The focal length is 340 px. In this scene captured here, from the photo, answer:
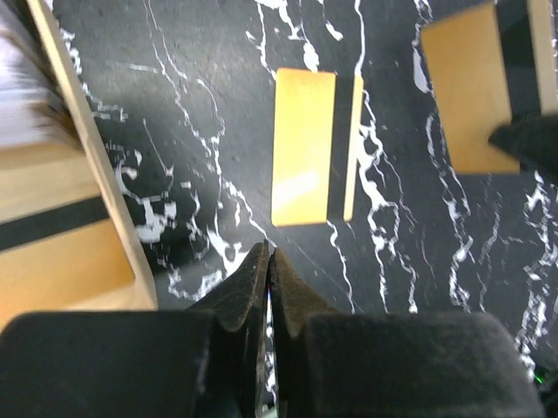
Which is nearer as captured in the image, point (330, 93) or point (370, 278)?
point (330, 93)

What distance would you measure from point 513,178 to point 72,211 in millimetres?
300

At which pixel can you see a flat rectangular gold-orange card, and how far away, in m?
[302,146], 0.193 m

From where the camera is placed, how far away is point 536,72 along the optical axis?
5.92 inches

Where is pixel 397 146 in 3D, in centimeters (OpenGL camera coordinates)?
(7.9, 4.1, -21.6)

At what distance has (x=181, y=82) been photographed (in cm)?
16.3

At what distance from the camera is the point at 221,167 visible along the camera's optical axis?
0.589 ft

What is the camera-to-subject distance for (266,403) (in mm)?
228

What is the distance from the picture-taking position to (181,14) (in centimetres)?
15.6

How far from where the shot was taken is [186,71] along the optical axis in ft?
0.534

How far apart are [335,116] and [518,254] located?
21.6 cm

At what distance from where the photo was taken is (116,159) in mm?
161

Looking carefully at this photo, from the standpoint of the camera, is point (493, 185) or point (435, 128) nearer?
point (435, 128)

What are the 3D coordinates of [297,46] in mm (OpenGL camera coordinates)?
(13, 87, -179)

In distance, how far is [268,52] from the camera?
0.572ft

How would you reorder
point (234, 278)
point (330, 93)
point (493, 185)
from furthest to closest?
point (493, 185) → point (330, 93) → point (234, 278)

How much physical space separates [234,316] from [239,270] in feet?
0.122

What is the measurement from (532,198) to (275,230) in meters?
0.225
